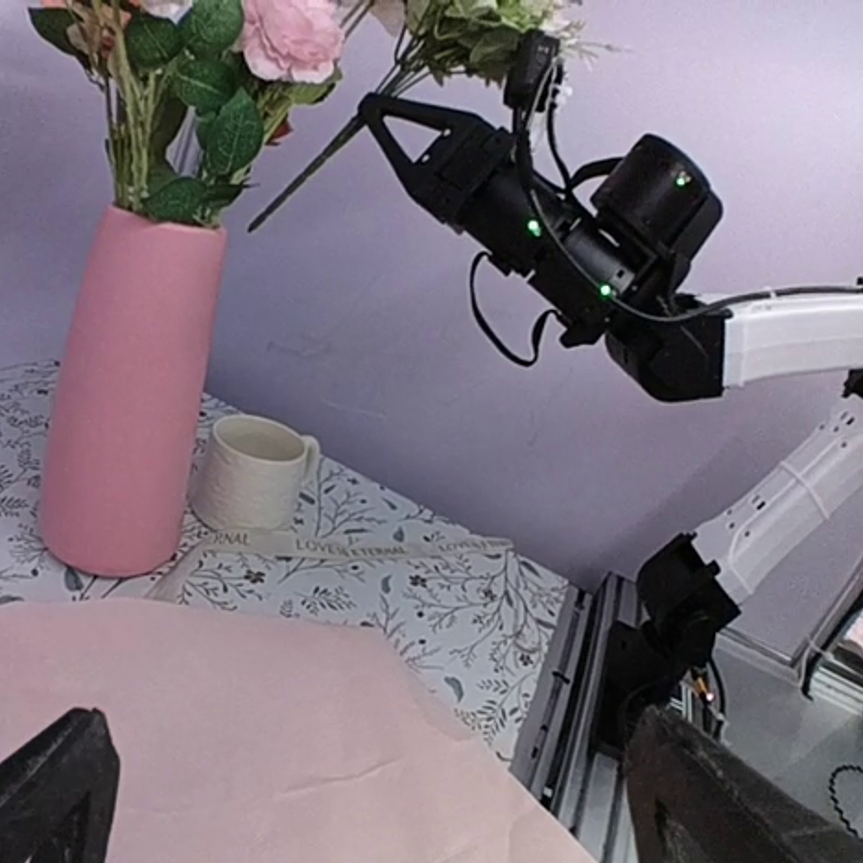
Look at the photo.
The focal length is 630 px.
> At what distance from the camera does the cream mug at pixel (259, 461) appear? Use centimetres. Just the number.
53.1
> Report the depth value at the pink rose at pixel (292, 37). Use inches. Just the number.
11.6
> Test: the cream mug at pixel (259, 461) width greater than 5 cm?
yes
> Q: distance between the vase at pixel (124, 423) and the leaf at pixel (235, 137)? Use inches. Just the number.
7.8
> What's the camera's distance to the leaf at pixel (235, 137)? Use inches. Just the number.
12.6
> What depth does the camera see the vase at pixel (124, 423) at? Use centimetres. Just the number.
40.1
